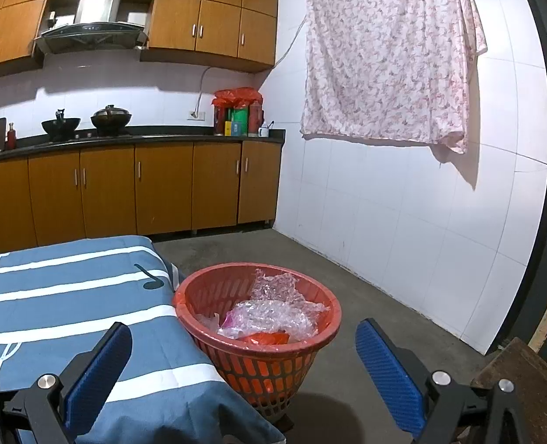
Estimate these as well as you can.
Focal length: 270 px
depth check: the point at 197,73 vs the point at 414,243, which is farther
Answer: The point at 197,73.
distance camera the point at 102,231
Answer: 1.58 meters.
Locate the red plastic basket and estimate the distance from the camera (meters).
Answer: 314,347, 0.34 meters
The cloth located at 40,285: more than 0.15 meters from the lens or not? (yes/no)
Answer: Yes.
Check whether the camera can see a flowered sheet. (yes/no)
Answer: Yes.
